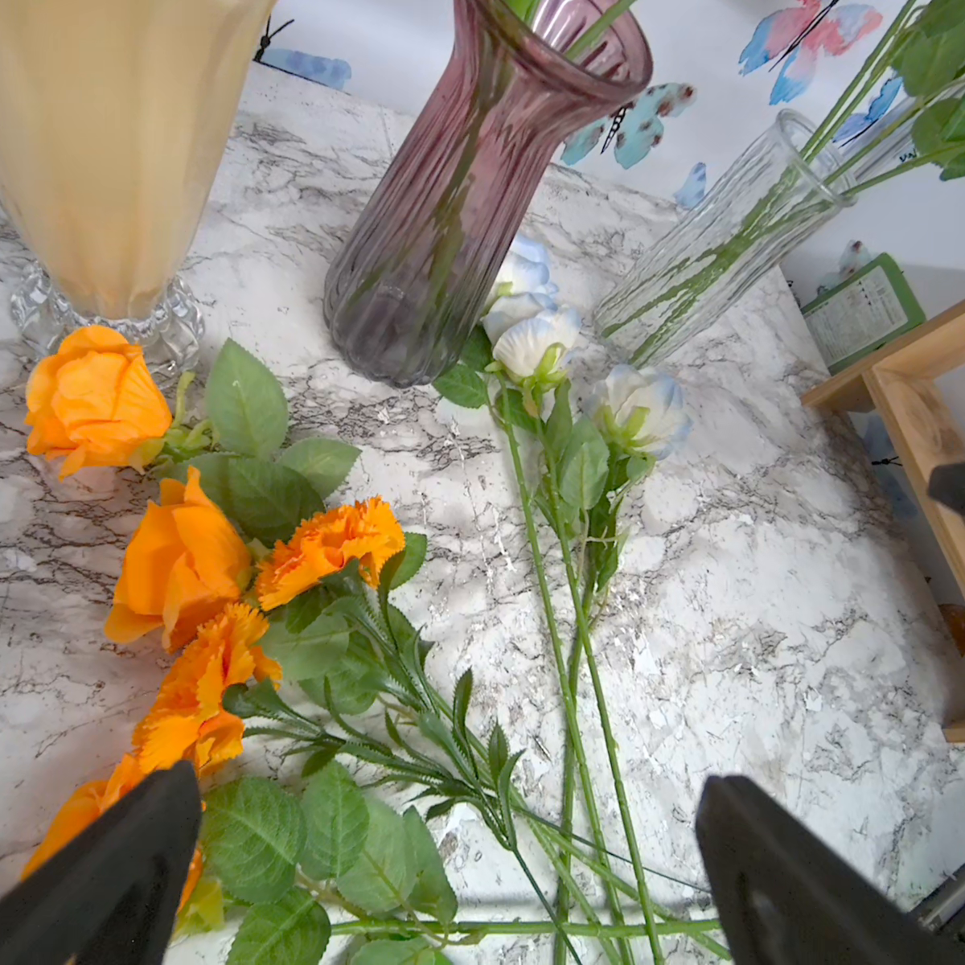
1. If this photo were rotated a full 360 degrees, would the creamy yellow vase at (x=93, y=92) end up to the left or right of the orange marigold at (x=355, y=531)?
left
2. If the creamy yellow vase at (x=93, y=92) is handed over to where the orange marigold at (x=355, y=531) sits, which way does it travel in the image, right or left?
right
3. Would a camera move just long enough to touch the orange marigold at (x=355, y=531) be too short to touch the creamy yellow vase at (x=93, y=92)?
no
4. With only the camera's flash lighting them and equally reflective surfaces, which should I tell someone will look dimmer, the creamy yellow vase at (x=93, y=92) or the purple vase at (x=415, y=269)?
the purple vase
